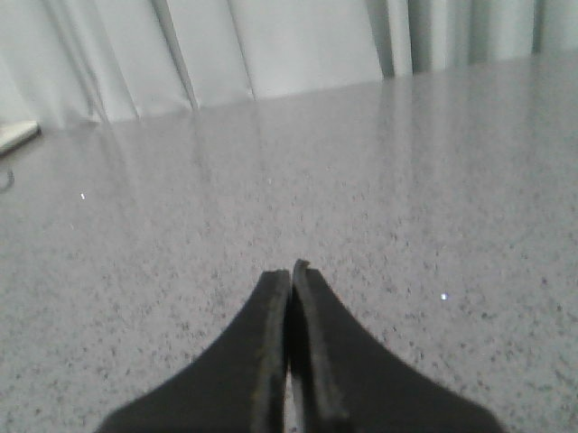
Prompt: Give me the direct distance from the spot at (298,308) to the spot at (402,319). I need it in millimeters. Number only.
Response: 130

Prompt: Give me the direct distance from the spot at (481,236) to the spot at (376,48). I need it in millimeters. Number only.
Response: 454

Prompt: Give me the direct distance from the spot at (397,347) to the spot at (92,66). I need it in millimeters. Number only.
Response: 625

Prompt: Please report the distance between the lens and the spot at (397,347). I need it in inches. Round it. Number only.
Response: 8

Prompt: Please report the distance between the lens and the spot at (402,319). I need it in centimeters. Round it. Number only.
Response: 22

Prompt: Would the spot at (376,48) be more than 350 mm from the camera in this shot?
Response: Yes

